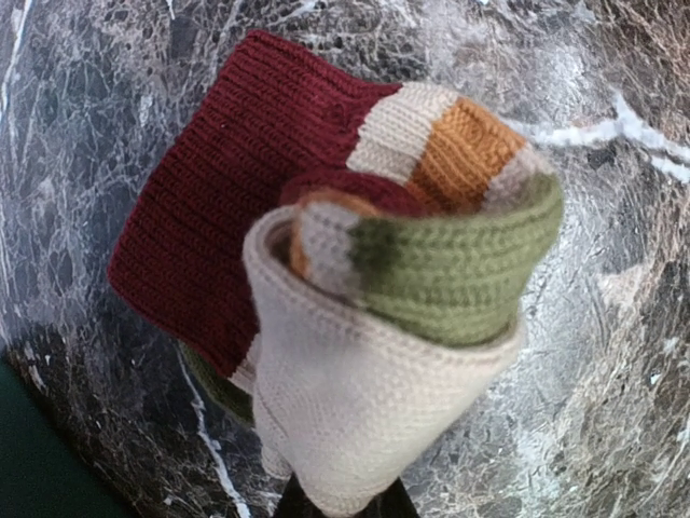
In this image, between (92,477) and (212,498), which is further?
(92,477)

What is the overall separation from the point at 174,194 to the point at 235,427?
0.075 metres

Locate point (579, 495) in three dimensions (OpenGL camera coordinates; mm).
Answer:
(87, -84, -93)

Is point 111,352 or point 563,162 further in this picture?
point 111,352

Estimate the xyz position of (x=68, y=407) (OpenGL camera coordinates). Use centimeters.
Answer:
(-12.0, -6.6, -12.6)

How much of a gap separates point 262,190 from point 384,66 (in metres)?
0.038

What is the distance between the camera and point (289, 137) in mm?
70

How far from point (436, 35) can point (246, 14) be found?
4.5 centimetres

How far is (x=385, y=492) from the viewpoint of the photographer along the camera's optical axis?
0.198ft

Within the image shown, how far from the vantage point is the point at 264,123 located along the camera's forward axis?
0.230ft

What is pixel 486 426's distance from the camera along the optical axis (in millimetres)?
91

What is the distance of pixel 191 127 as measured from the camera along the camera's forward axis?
7.4 centimetres

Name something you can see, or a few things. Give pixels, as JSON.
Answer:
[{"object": "striped sock", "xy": [355, 269]}]

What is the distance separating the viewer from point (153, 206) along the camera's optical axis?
0.075m

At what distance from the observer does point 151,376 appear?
0.355ft

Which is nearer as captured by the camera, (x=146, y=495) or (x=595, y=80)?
(x=595, y=80)

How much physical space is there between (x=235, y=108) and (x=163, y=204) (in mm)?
26

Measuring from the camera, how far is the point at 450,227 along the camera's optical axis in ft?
0.123
